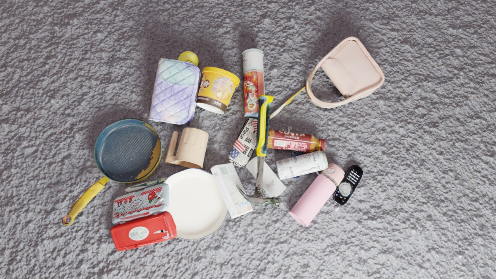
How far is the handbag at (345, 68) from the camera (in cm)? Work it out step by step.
Opposite edges: (311, 101), (371, 56)
Real size across the line of sight ≈ 24.2 cm
Size in pixels = √((371 - 311)² + (101 - 56)²) = 75 px
Focal length ≈ 360 px
Distance from the camera = focal length · real size / size in pixels = 360 · 24.2 / 75 = 116.2 cm
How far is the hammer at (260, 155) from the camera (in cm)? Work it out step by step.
Opposite edges: (260, 95), (266, 204)
Real size across the line of sight ≈ 31.5 cm
Size in pixels = √((266 - 260)² + (204 - 95)²) = 109 px
Distance from the camera = focal length · real size / size in pixels = 360 · 31.5 / 109 = 104.0 cm
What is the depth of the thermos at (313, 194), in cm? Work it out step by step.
Opposite edges: (338, 166), (296, 220)
Real size across the line of sight ≈ 20.5 cm
Size in pixels = √((338 - 296)² + (220 - 166)²) = 68 px
Distance from the camera = focal length · real size / size in pixels = 360 · 20.5 / 68 = 108.5 cm
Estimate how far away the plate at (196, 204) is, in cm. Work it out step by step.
Opposite edges: (181, 171), (207, 235)
Real size across the line of sight ≈ 20.1 cm
Size in pixels = √((207 - 181)² + (235 - 171)²) = 69 px
Distance from the camera = focal length · real size / size in pixels = 360 · 20.1 / 69 = 104.9 cm
